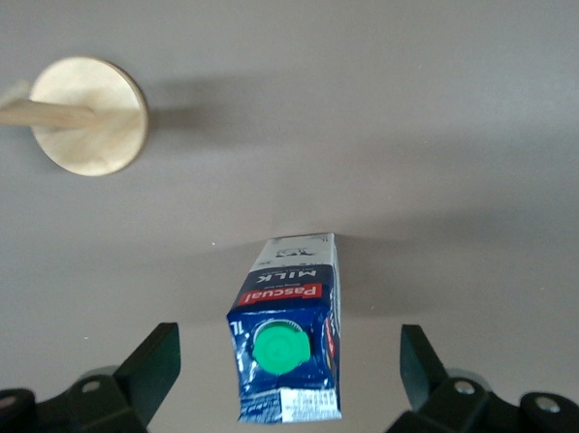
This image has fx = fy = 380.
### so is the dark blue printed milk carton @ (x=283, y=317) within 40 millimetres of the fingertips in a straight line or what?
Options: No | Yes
No

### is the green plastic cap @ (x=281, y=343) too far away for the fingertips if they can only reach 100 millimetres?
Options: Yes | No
No

